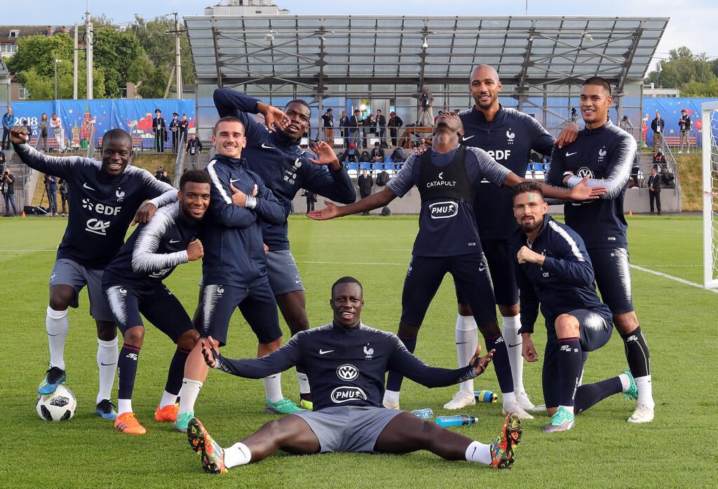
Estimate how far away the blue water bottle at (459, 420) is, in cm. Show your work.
Endpoints: (435, 422), (478, 419)
True size ≈ 31.2 cm
Apparent size = √((478 − 435)² + (422 − 419)²) = 43 px
Focal length ≈ 900 px
Distance from the camera = focal length × true size / apparent size = 900 × 31.2 / 43 = 653.0 cm
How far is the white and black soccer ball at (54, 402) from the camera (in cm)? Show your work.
Endpoints: (36, 403), (76, 403)
True size ≈ 30.8 cm
Apparent size = 76 − 36 = 40 px
Distance from the camera = focal length × true size / apparent size = 900 × 30.8 / 40 = 693.0 cm
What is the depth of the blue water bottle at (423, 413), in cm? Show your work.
Endpoints: (411, 413), (433, 413)
True size ≈ 17.1 cm
Apparent size = 433 − 411 = 22 px
Distance from the camera = focal length × true size / apparent size = 900 × 17.1 / 22 = 699.5 cm
